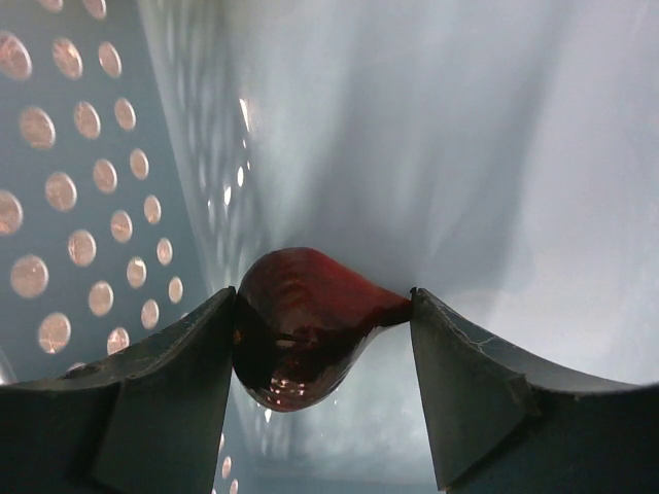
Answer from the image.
- Please estimate how far the spot at column 216, row 399 lies from the spot at column 195, row 253. (Unit: cm) Answer in JSON.
- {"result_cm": 5.8}
- Which of these is closer to the viewer: the spot at column 405, row 464 or the dark maroon fruit located at column 299, row 340? Answer in JSON.
- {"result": "dark maroon fruit located at column 299, row 340"}
- If I'm looking through this camera, how far away is the spot at column 328, row 20 in cm? Answer in JSON.
- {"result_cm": 11.9}
- Need the closer of the spot at column 166, row 467 and the spot at column 216, row 399 to the camera. Answer in JSON.
- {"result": "spot at column 166, row 467"}
- Report the depth value at the spot at column 367, row 234. (Unit: cm) Answer in JSON.
- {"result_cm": 14.5}
- Depth of the spot at column 613, row 358 from the viewer in cm? Answer in JSON.
- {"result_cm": 15.1}
- does the spot at column 195, row 253 exceed 32 centimetres in distance from the camera
Answer in JSON.
- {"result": false}
